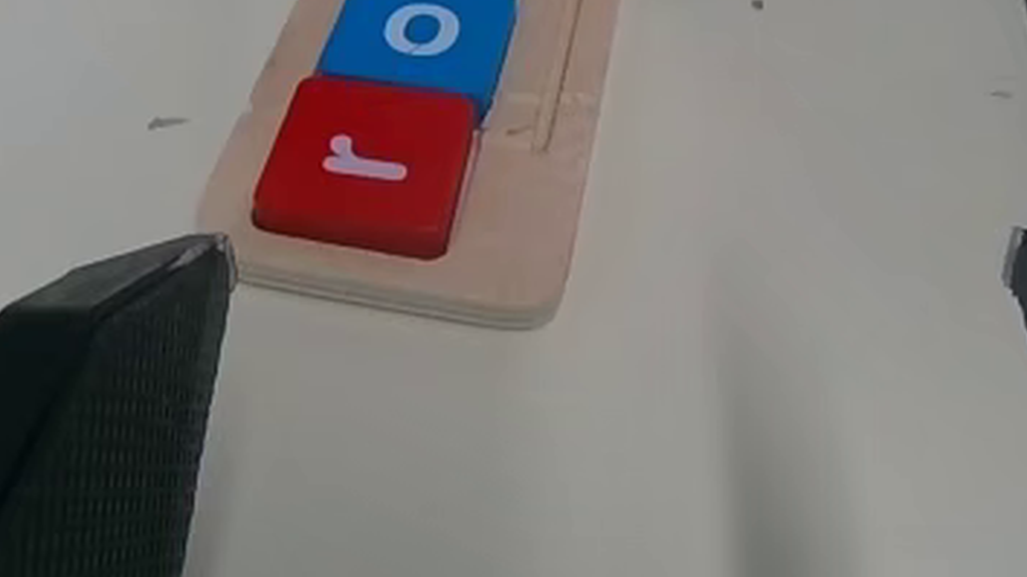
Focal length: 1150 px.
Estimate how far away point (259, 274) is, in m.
0.192
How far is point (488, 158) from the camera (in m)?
0.215
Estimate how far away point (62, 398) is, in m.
0.070
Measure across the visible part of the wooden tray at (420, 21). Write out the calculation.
Physical span ≈ 6.6 cm
Edges: (301, 0), (606, 56)
Span in pixels = √((606 − 301)² + (56 − 0)²) = 310 px
